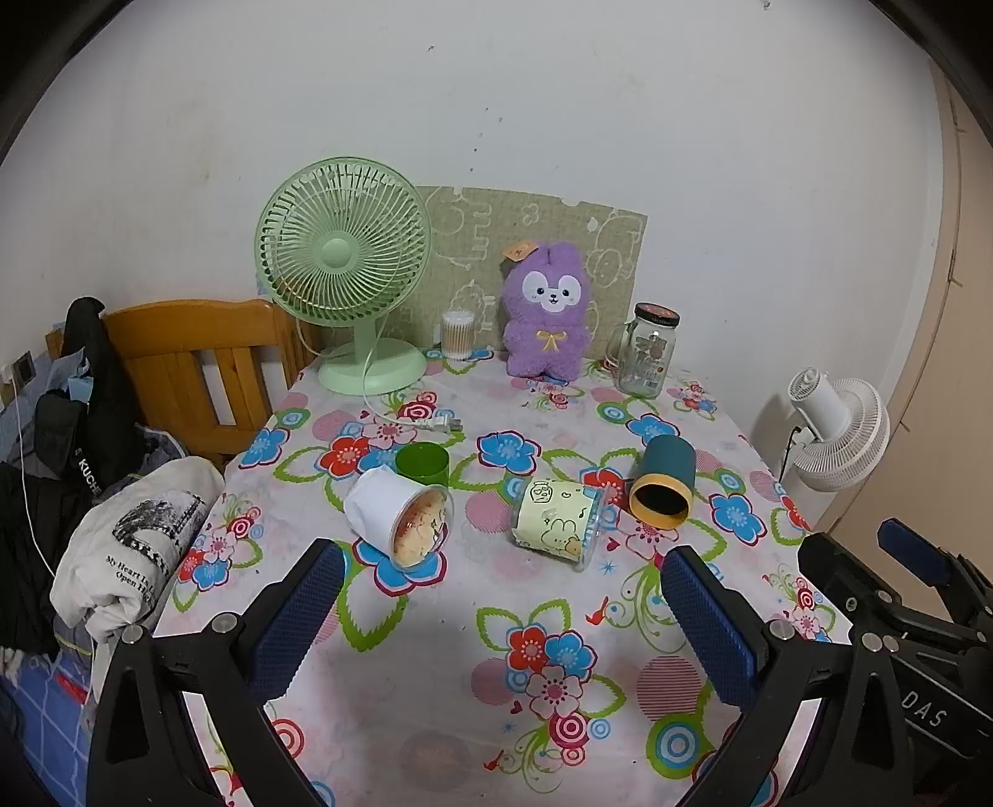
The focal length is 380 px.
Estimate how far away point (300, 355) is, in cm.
60.9
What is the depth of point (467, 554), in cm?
32.5
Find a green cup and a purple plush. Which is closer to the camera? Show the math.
Green cup: at (422, 464), depth ≈ 36.1 cm
Purple plush: at (546, 292), depth ≈ 54.9 cm
Comparison: 36.1 < 54.9
Closer to the camera: green cup
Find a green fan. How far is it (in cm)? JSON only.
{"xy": [342, 236], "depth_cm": 35.5}
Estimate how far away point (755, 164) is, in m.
0.466
